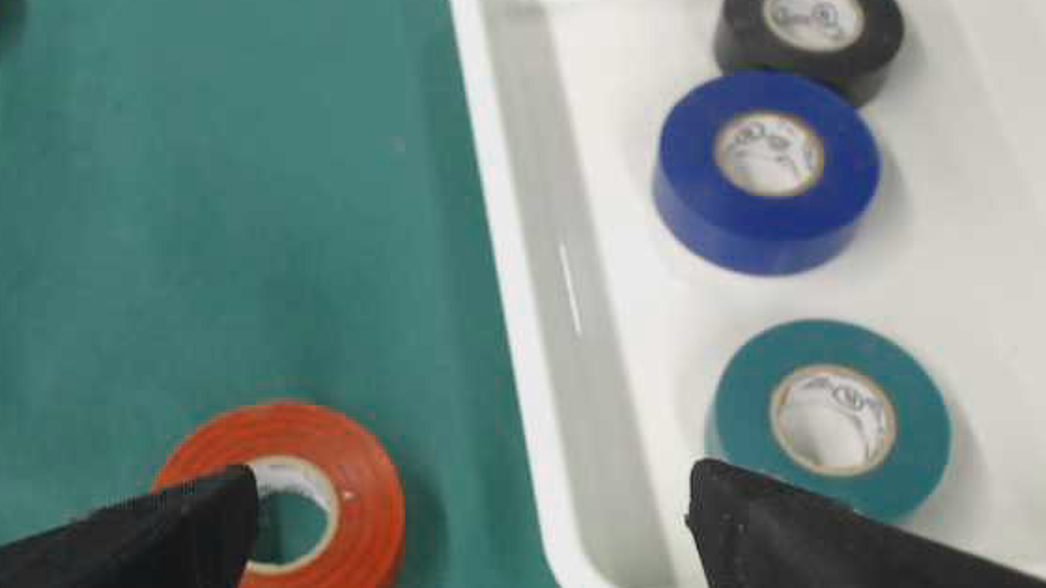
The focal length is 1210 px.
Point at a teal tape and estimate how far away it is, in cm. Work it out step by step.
Location: (895, 411)
Opposite edges: (727, 368), (948, 454)
Span in pixels = √((948 − 727)² + (454 − 368)²) = 237 px
Actual span ≈ 6.8 cm
Distance = focal length × actual span ÷ span in pixels = 1210 × 6.8 ÷ 237 = 34.7 cm
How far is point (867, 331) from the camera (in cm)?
37.2
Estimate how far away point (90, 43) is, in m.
0.447
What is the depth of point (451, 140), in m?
0.429
